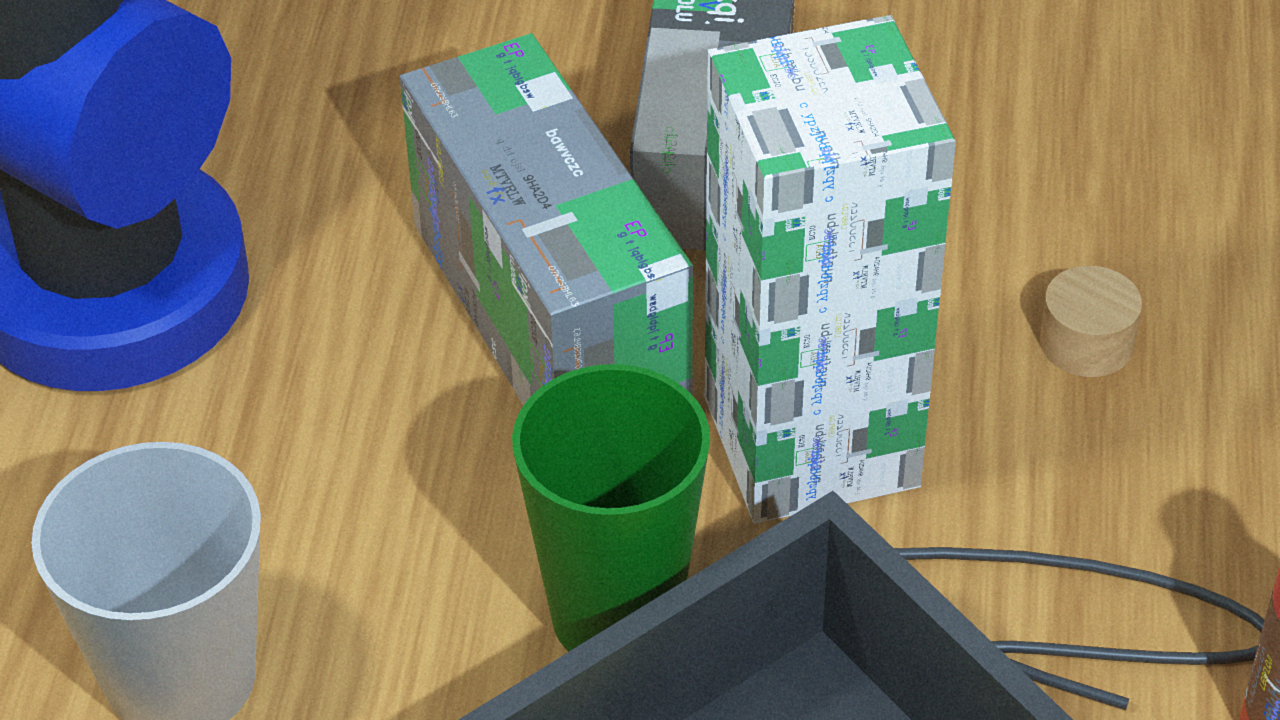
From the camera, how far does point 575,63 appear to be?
1.340 m

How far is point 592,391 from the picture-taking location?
1.059 m

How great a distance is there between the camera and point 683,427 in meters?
1.052

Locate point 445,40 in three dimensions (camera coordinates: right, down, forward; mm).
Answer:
(-97, -159, 1353)

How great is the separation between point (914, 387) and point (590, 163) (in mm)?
170

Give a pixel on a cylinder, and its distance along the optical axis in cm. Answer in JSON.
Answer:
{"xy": [1090, 321], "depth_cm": 118.2}

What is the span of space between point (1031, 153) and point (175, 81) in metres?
0.415

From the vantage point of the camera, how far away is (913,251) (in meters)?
1.045

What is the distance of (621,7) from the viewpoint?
136.8 centimetres

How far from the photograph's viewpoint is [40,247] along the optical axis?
3.839 ft

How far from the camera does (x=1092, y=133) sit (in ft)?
4.272

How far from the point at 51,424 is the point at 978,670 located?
1.411ft

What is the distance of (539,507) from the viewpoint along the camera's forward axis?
40.24 inches

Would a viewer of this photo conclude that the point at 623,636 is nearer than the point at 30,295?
Yes

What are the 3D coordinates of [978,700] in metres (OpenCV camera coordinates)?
(0.126, 0.127, 1.017)

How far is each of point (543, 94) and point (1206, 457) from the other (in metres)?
0.326

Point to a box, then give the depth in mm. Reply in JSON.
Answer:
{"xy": [823, 262], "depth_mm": 1036}

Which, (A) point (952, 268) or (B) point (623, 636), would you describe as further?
(A) point (952, 268)

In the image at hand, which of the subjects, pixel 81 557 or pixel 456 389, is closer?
pixel 81 557
